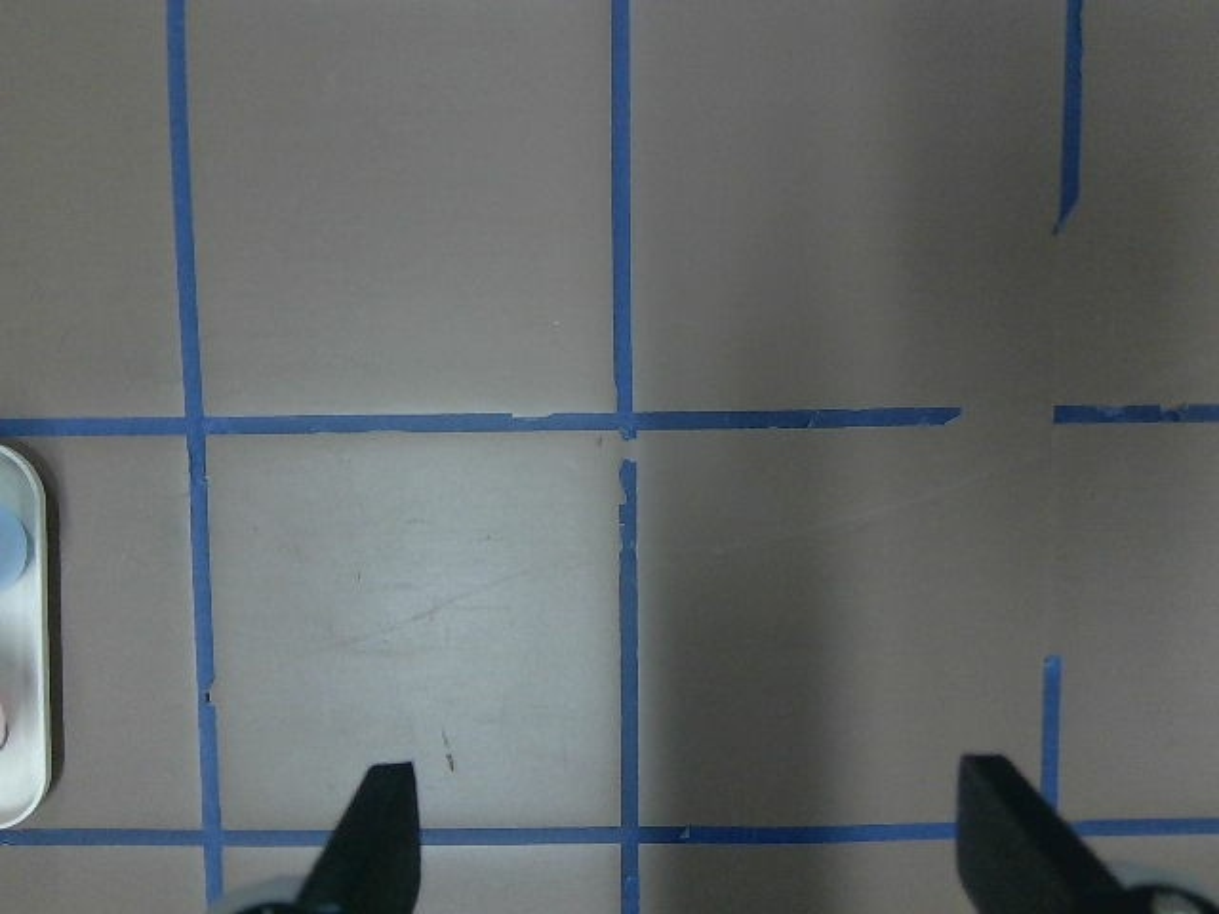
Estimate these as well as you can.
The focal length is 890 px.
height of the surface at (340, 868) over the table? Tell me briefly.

It's 15.3 inches up.

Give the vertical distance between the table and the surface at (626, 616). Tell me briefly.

It's 0.0 inches up.

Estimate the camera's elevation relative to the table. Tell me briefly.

It's 19.2 inches up.

